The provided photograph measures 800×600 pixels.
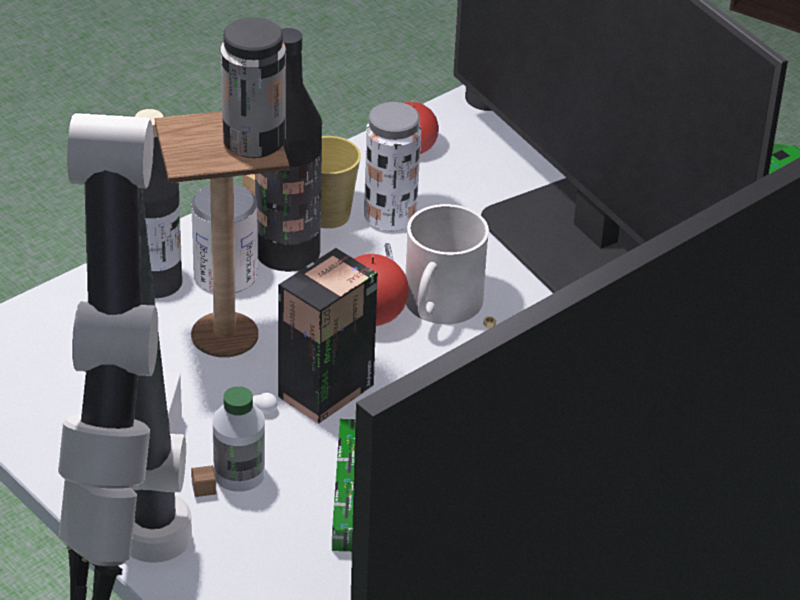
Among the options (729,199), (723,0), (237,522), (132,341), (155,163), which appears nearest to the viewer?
(132,341)

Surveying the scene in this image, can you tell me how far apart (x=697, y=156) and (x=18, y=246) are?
1709 millimetres

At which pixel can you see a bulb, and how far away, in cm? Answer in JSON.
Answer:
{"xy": [265, 402], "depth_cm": 244.3}

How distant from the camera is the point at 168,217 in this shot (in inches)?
99.82

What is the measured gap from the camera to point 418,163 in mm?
2667

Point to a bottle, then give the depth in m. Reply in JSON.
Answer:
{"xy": [297, 187], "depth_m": 2.570}

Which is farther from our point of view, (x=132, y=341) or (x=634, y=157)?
(x=634, y=157)

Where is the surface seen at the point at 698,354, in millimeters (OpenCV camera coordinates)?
(265, 48, 2021)

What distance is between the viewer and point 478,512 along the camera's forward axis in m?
1.904

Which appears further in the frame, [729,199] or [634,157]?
[634,157]

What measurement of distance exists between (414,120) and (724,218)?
0.757 m

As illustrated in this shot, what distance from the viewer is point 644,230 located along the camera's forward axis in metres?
2.568

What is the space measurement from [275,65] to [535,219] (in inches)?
21.12

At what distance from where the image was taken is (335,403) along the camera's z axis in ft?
8.050

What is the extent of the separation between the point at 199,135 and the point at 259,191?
0.217 metres

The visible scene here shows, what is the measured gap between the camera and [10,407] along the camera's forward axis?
8.045 feet

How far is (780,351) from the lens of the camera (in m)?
2.125

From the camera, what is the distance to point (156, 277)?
2.582 meters

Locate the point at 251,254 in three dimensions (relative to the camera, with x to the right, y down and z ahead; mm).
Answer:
(-169, -52, 2591)
